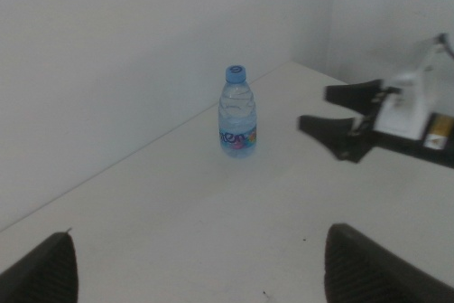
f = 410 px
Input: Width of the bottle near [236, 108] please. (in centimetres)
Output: About 6.1 cm.
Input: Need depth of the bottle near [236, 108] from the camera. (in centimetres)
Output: About 64.9 cm.
